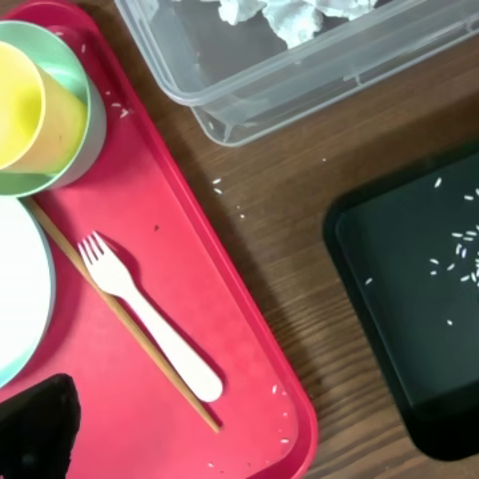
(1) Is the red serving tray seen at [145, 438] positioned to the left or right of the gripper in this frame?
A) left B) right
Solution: A)
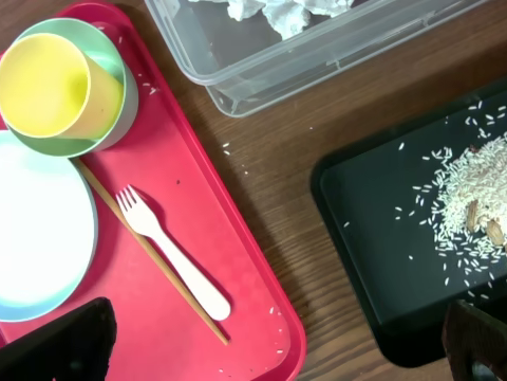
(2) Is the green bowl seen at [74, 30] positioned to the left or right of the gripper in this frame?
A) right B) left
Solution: B)
